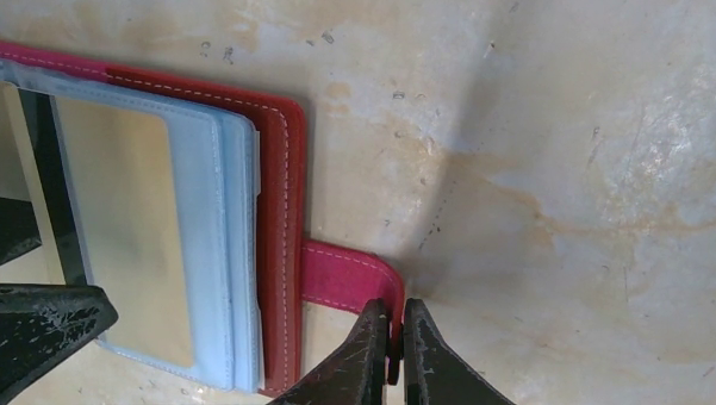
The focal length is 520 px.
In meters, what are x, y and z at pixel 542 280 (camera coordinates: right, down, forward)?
(0.051, 0.021, 0.136)

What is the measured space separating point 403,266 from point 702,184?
80mm

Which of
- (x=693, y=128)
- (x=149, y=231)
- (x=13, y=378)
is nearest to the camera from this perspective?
(x=693, y=128)

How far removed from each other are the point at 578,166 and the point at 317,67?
0.070 metres

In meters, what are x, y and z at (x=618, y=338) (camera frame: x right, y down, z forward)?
(0.073, 0.038, 0.135)

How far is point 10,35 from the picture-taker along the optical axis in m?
0.162

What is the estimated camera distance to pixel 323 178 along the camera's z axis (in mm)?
146

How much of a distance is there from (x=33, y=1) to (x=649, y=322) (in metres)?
0.191

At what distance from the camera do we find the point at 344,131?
0.456ft

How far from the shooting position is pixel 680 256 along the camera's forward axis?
0.121 meters

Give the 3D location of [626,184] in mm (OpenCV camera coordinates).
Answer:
(65, -5, 120)

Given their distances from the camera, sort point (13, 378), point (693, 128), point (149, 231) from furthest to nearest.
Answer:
1. point (149, 231)
2. point (13, 378)
3. point (693, 128)

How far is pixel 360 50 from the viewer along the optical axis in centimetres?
13.0

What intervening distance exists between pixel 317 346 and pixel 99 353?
0.097m

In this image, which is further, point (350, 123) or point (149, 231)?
point (149, 231)

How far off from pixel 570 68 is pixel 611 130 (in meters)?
0.018

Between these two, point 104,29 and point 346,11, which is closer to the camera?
point 346,11

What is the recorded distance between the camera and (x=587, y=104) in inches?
4.59

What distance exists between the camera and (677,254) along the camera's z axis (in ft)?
0.399

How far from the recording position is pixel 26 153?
0.169 meters

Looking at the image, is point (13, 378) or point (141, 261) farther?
point (141, 261)

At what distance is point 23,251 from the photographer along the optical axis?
0.587ft

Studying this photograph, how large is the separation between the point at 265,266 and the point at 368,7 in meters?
0.077
